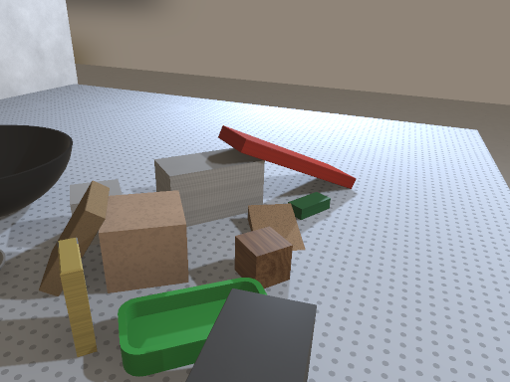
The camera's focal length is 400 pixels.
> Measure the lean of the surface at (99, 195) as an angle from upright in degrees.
57
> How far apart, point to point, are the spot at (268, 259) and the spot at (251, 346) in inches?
4.7
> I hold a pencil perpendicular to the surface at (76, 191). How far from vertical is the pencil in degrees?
0
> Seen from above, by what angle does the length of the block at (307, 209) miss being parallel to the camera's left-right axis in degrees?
40
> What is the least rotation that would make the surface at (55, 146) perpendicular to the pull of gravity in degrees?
64
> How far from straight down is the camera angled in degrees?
65
